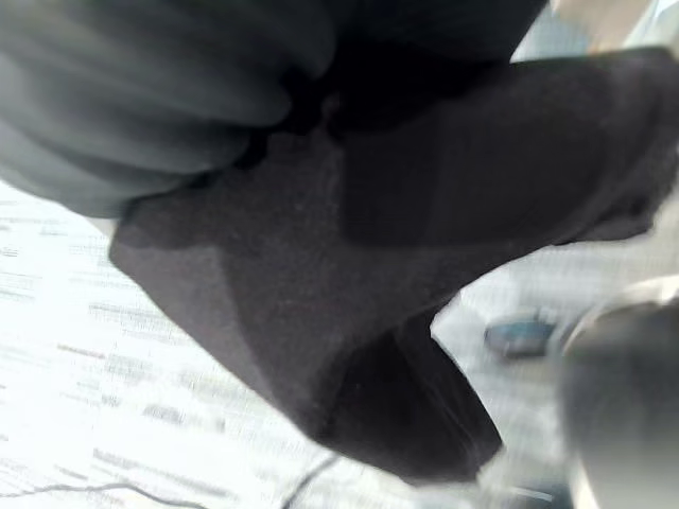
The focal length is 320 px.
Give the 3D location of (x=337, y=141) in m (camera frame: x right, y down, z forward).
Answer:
(0.001, -0.026, 0.066)

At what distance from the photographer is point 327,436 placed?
8.0 centimetres

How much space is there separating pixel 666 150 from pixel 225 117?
0.132 meters

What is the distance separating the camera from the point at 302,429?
78mm

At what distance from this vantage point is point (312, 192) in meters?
0.066

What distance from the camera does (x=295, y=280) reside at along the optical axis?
6.8 centimetres

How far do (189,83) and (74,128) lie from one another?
21 mm

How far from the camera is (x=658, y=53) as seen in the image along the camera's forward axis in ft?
0.318

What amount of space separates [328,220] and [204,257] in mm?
28

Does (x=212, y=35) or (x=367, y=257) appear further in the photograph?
(x=367, y=257)

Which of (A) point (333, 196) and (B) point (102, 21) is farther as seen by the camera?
(A) point (333, 196)

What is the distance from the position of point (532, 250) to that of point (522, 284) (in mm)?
581

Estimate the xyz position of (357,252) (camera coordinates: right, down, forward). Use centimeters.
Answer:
(0.6, -0.3, 6.8)

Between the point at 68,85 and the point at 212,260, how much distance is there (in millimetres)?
36

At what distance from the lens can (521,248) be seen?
0.084 meters

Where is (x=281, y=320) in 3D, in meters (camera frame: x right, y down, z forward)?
(-0.011, 0.012, 0.069)

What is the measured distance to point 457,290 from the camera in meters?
0.076

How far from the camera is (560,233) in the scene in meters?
0.093

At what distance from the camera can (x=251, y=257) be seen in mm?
68
